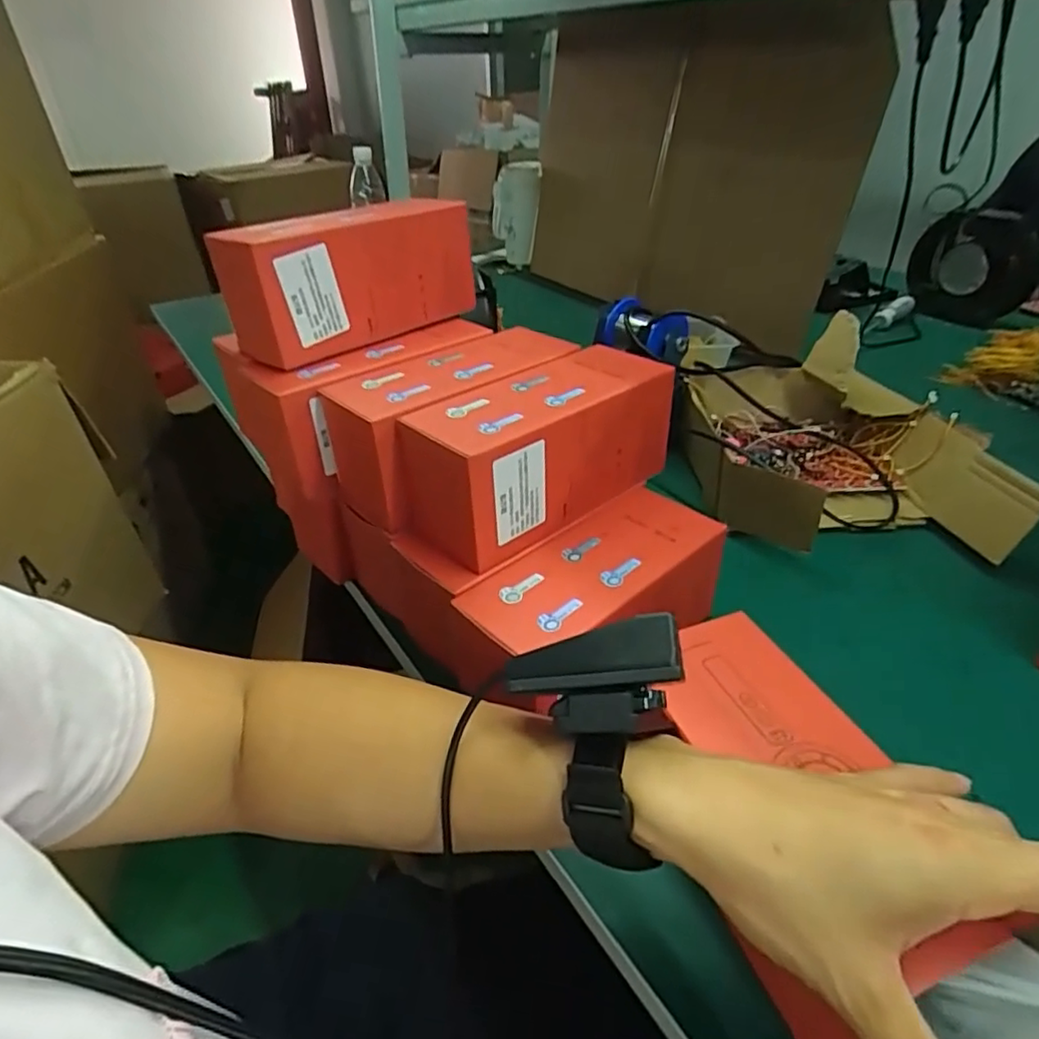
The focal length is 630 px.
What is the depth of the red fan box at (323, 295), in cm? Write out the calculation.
Edge pixels: (225, 303), (472, 262)
Physical size ~ 19.8 cm
Size in pixels = sqrt((472 - 225)**2 + (303 - 262)**2) = 250 px
Depth = focal length * physical size / size in pixels = 630 * 19.8 / 250 = 49.9 cm
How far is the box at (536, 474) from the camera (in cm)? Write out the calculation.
Edge pixels: (409, 506), (671, 407)
Physical size ~ 19.7 cm
Size in pixels = sqrt((671 - 409)**2 + (506 - 407)**2) = 280 px
Depth = focal length * physical size / size in pixels = 630 * 19.7 / 280 = 44.3 cm
